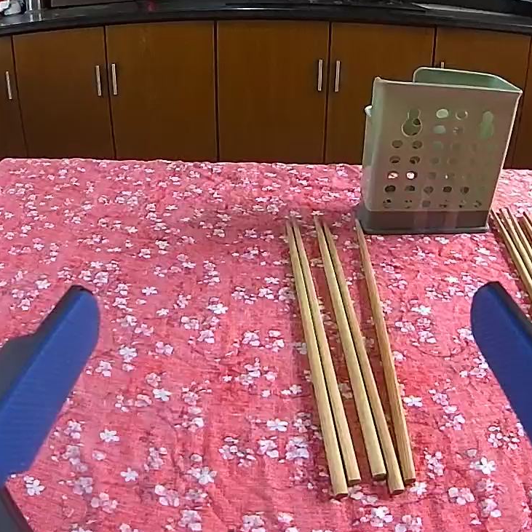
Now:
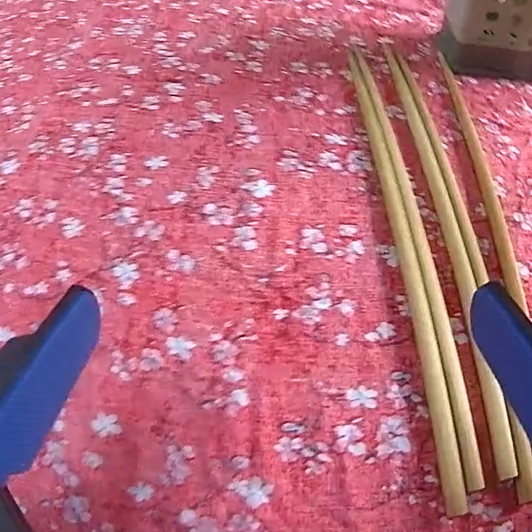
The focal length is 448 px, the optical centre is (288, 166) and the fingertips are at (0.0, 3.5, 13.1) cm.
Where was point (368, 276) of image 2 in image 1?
[286, 359]
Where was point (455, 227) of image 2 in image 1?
[347, 331]
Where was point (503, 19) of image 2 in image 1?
[400, 190]
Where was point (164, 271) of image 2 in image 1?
[153, 353]
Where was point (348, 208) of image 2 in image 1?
[276, 321]
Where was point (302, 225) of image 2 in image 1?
[244, 330]
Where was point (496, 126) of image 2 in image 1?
[392, 268]
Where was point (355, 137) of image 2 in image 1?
[285, 279]
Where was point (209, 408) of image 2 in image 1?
[178, 428]
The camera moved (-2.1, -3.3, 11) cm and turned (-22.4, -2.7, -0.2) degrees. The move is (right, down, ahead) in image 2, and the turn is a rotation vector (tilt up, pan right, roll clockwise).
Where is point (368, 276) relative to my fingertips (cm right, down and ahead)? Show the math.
Same point in image 1: (286, 359)
Lens distortion: too large to triangulate
Depth by eye ≈ 17.8 cm
Right of the camera ≈ 3.3 cm
Down from the camera ≈ 4.5 cm
From the fingertips = (right, down, depth) - fingertips = (3.3, 4.5, 17.8) - (0.0, 3.5, 13.1) = (3.3, 1.0, 4.7) cm
Would the fingertips close on that exact spot? no
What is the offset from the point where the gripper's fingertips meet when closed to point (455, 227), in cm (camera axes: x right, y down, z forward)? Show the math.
Same point in image 1: (347, 331)
Lens distortion: small
Corrected for the turn = (347, 331) rotated by (22.4, 2.7, 0.2) degrees = (364, 150)
Parallax in x = 364 - 455 = -91 px
Pixels from centre = 364 - 288 = 76 px
Depth = (focal length · move right - pixels from centre · move ahead) / parallax = (448 · (-2.1) - 76 · 11) / (-91) = (-940.8 - 836) / (-91) = -1776.8 / (-91) = 19.5 cm
Right of the camera ≈ 7.7 cm
Down from the camera ≈ 2.8 cm
From the fingertips = (right, down, depth) - fingertips = (7.7, 2.8, 19.5) - (0.0, 3.5, 13.1) = (7.7, -0.7, 6.4) cm
Would the fingertips close on that exact spot? no
